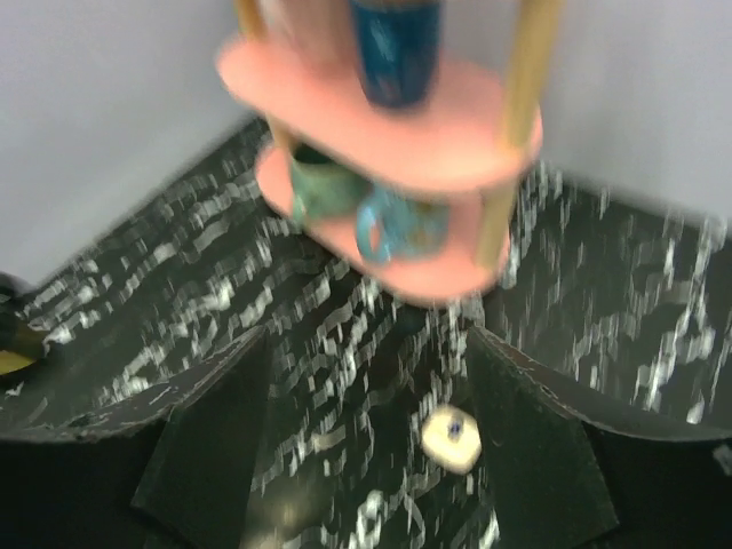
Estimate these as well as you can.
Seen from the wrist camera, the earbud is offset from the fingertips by 8 cm right.
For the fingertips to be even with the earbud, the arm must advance 7 cm.
